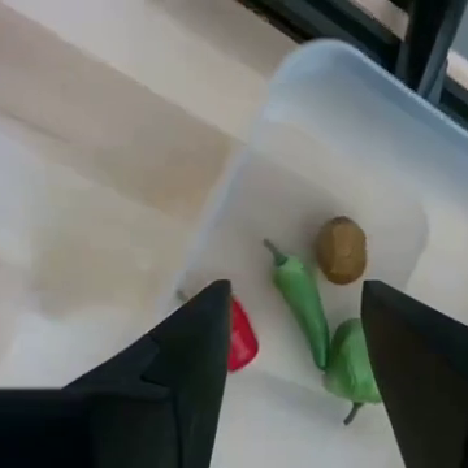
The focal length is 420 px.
If you read the photo like a line of English text, does the green pepper near (351, 358) come after or before the middle?
=> After.
In photo terms, if a rope tied to the green pepper near (351, 358) is pulled leftwards, does the green pepper near (351, 358) move away from the centre or toward the centre?
=> Toward the centre.
